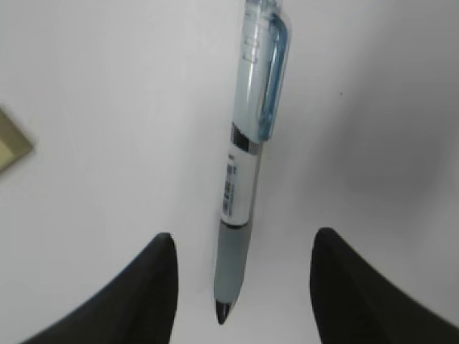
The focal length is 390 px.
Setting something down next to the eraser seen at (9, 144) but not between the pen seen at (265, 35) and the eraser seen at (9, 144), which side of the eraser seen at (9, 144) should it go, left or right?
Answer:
Left
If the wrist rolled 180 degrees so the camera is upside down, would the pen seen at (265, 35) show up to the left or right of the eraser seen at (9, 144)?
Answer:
Left
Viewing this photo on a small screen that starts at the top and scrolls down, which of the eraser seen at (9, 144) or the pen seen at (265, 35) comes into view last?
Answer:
The eraser
